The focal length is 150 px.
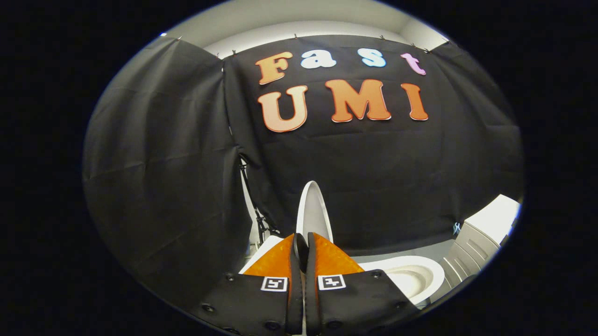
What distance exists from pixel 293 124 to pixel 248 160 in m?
0.43

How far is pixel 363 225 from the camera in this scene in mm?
1039

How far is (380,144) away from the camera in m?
0.85

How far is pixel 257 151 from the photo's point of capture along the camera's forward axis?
1027 millimetres

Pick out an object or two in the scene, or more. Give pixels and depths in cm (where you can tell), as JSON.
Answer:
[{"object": "thin dark stand", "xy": [254, 210], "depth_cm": 124.0}, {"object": "white ribbed cabinet", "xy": [486, 237]}, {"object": "white toilet bowl", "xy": [411, 275]}, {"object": "white toilet lid", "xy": [314, 210]}]

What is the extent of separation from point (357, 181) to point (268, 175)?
25.17 inches

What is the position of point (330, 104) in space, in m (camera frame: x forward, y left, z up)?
(0.838, -0.165, 0.470)

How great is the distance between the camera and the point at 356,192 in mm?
970

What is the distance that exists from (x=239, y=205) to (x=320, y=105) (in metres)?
0.96

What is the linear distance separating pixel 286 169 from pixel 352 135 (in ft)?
1.67

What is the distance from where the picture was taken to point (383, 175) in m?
0.90

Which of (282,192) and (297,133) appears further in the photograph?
(282,192)

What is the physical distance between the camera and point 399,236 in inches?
40.02

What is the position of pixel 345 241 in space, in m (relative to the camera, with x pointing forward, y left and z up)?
(1.123, -0.368, -0.709)

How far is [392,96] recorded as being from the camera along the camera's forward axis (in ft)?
2.45

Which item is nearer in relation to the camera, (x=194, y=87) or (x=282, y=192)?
(x=194, y=87)

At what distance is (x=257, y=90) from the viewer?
35.46 inches
